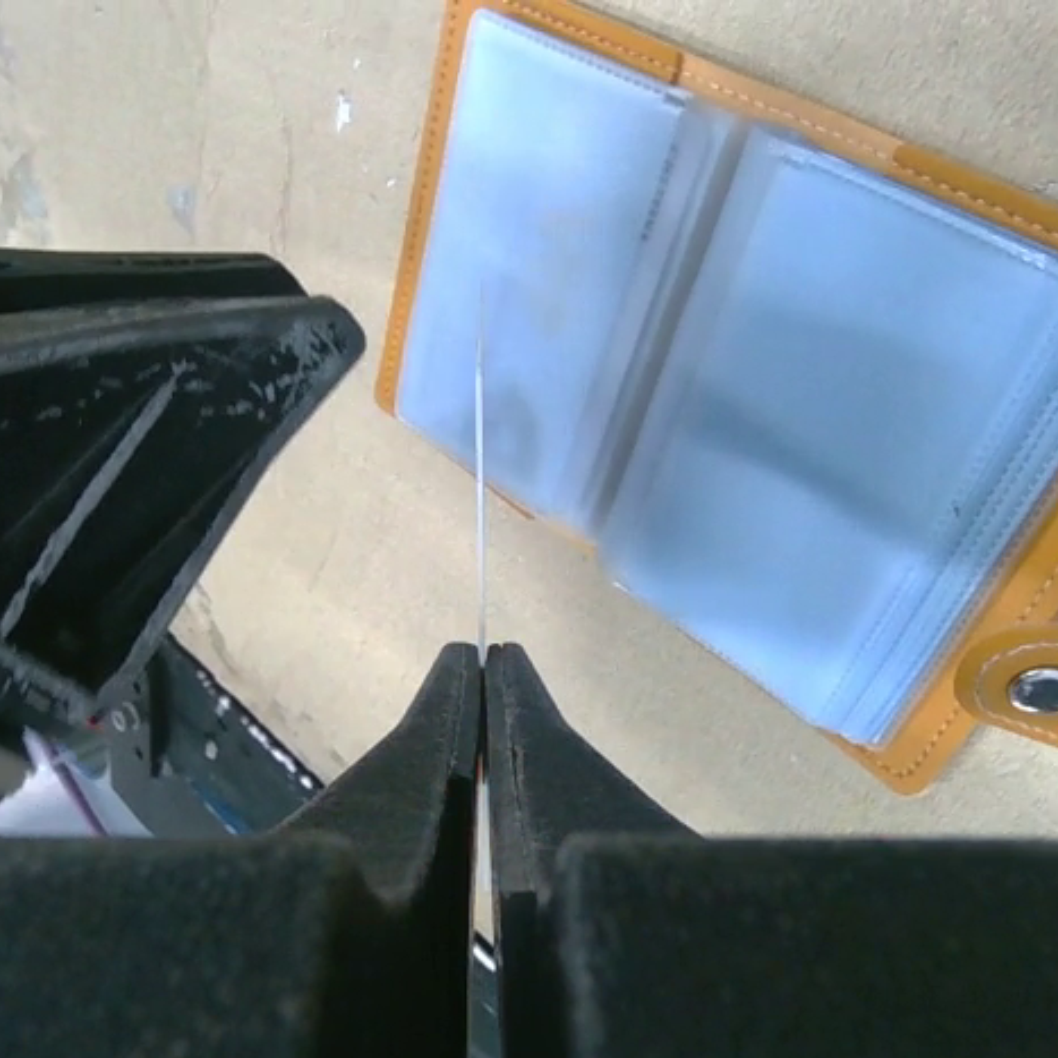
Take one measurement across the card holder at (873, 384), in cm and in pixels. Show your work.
True size ~ 9.6 cm
Edges: (696, 637), (905, 145)
Size in pixels = sqrt((905 - 696)**2 + (637 - 145)**2) = 535 px
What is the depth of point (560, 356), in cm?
20.5
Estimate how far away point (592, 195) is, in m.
0.187
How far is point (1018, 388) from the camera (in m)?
0.145
